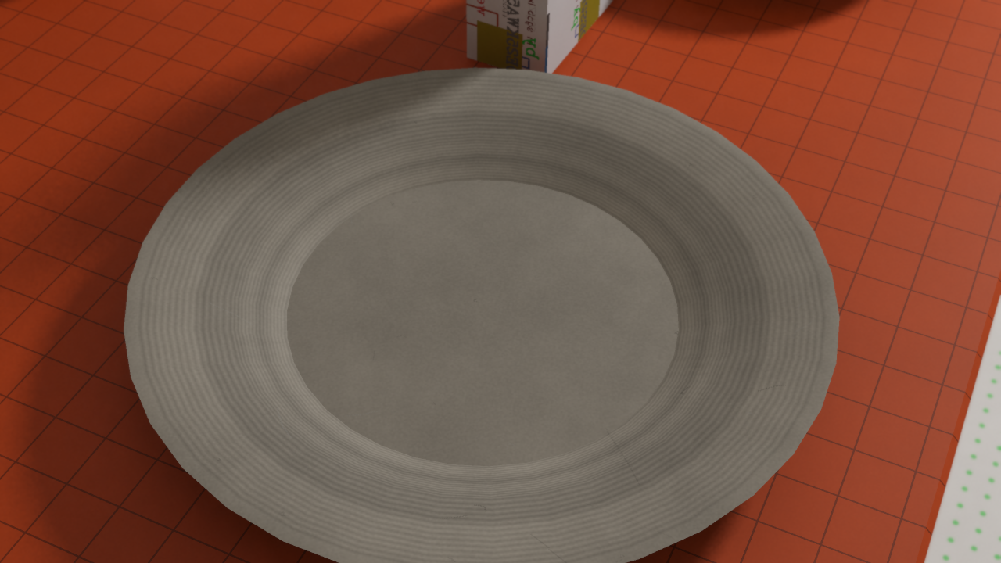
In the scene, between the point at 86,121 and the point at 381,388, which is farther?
the point at 86,121

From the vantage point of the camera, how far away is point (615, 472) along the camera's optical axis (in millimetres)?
315

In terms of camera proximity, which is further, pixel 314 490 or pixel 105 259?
pixel 105 259

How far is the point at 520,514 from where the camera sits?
1.001 feet

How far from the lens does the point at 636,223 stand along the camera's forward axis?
1.257ft

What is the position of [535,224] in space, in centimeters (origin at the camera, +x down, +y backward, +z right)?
(-1.6, -38.4, 1.0)

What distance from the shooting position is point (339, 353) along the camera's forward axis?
1.144ft

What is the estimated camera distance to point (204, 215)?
37.1 centimetres

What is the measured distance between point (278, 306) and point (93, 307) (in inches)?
2.03

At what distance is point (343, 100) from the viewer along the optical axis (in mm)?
406

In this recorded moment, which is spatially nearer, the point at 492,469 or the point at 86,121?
the point at 492,469

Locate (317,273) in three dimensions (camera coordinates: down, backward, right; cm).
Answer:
(-0.2, -36.9, -5.0)

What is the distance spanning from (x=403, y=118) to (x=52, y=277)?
11.1cm

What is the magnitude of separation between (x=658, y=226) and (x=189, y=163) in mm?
143

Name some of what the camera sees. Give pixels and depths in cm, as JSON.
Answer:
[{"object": "plate", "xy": [482, 322], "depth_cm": 35.7}]

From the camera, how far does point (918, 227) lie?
1.283ft

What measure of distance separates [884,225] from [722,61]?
0.088 m

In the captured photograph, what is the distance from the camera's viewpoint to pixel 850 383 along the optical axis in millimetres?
349
